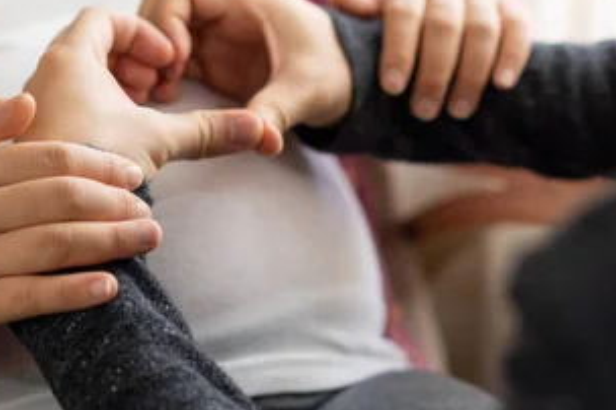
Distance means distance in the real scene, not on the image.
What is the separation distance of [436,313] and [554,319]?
0.86 m

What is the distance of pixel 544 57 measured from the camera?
2.75 ft

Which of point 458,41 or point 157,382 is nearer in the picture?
point 157,382

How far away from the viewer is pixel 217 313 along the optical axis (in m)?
0.77

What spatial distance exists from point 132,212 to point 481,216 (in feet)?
1.76

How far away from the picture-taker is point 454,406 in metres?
0.77

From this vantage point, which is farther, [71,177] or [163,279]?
[163,279]

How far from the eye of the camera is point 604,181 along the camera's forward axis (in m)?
1.02

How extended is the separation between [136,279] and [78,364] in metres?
0.06

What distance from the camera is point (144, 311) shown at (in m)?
0.58

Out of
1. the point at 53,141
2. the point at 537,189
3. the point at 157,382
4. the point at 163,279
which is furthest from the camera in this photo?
the point at 537,189

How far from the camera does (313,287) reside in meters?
0.81

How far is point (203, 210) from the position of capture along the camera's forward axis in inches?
30.9

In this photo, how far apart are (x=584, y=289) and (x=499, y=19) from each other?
539 millimetres

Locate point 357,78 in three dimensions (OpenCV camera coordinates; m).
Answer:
(0.03, -0.08, 0.81)

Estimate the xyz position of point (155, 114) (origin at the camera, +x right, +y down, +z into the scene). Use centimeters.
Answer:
(-9, -5, 70)

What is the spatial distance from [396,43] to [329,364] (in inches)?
8.3

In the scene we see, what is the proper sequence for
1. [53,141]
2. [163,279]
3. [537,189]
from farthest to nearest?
[537,189]
[163,279]
[53,141]

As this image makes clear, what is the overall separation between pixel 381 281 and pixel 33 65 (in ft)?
0.97

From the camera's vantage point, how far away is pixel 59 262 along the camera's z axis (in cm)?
60

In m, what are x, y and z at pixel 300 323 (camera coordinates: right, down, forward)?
(0.00, 0.08, 0.80)

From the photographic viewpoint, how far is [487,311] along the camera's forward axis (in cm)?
116
